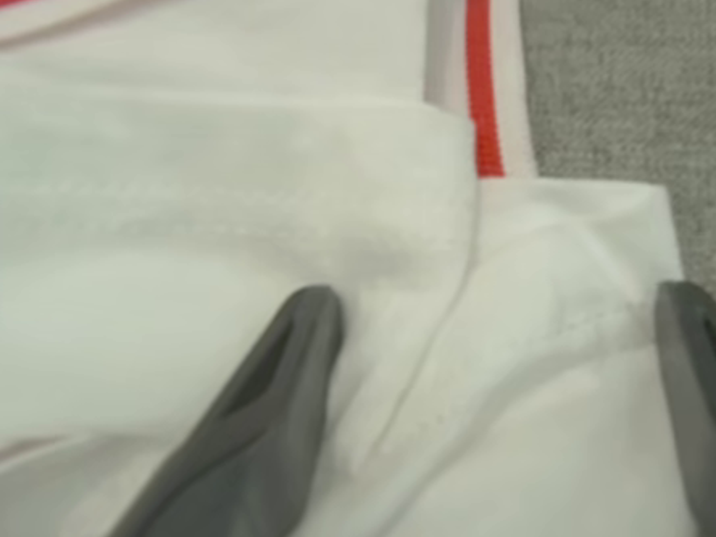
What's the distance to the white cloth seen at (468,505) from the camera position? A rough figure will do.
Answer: 0.09 meters.
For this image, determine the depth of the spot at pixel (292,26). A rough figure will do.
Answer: 0.11 meters.
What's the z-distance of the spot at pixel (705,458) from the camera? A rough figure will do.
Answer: 0.08 meters.
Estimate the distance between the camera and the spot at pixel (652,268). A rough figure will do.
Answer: 0.10 meters.
